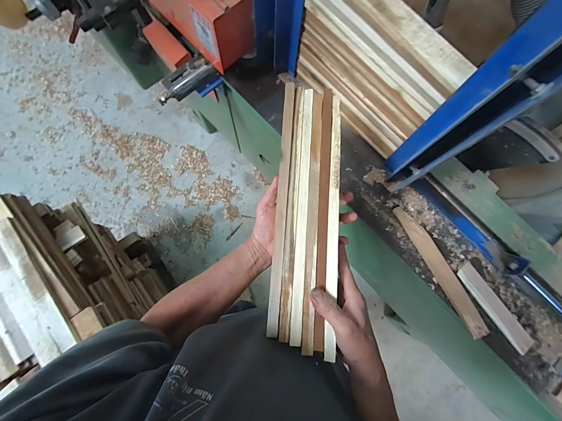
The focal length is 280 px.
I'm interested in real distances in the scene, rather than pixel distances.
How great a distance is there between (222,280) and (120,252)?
928mm

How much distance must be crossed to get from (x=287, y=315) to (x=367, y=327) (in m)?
0.108

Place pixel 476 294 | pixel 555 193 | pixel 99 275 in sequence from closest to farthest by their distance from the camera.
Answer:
pixel 476 294 < pixel 555 193 < pixel 99 275

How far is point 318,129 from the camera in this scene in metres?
0.469

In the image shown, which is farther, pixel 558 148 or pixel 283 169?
pixel 558 148

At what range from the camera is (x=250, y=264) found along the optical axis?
0.466 m

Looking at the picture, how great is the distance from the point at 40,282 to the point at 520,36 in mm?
1081

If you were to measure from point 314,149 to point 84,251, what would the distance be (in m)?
0.843

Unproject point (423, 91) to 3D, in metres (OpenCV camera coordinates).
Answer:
(0.245, -0.205, 0.476)

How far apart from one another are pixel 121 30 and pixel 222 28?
2.256ft

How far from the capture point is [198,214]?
4.907 feet

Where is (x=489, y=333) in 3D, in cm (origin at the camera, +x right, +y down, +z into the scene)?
(48.5, 28.6, 64.3)

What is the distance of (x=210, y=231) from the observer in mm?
1482

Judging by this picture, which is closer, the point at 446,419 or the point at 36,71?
the point at 446,419

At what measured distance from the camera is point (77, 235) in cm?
85.6

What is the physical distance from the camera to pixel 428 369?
134.3 cm

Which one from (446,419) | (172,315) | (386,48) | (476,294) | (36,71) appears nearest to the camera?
(172,315)

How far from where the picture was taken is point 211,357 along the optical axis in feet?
0.971

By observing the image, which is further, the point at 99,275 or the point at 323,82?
the point at 99,275

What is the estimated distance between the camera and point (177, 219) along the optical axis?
58.64 inches

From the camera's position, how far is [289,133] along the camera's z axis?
470 millimetres

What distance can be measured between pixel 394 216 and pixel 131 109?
1.595 m

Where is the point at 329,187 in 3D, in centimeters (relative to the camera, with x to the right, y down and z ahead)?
(7.5, -3.5, 43.5)
